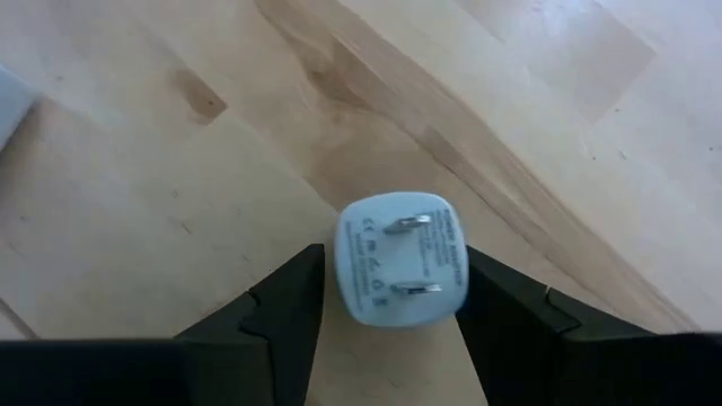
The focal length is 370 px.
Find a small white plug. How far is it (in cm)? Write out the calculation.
Position in the image: (397, 262)
Opposite edges: (334, 259), (468, 259)
Apparent size = 468 - 334 = 134 px
Physical size: about 3.2 cm
Distance = focal length * physical size / apparent size = 370 * 3.2 / 134 = 8.8 cm
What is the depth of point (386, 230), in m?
0.09
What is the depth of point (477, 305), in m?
0.08
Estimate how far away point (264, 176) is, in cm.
12.0
